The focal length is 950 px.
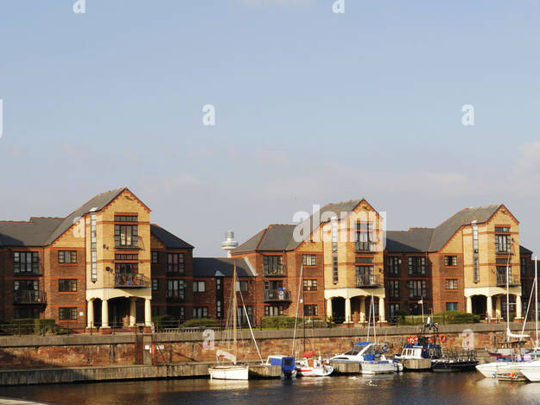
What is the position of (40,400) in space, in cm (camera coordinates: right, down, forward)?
(-1358, 1175, 5650)

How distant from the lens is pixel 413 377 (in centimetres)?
7554

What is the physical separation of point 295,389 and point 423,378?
12674 millimetres

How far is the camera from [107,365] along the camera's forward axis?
78821 millimetres

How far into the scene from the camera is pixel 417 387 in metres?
66.1

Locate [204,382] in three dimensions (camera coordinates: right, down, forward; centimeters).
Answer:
(-525, 1440, 7552)

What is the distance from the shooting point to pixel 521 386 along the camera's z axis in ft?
215

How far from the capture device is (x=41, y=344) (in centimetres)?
7619

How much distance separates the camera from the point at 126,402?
189 ft

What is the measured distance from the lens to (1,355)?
74708 mm

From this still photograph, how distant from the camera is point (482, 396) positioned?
5775 cm

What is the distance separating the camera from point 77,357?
77.9m

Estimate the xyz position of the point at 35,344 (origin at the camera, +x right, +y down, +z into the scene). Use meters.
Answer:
(-18.49, 11.34, 75.90)
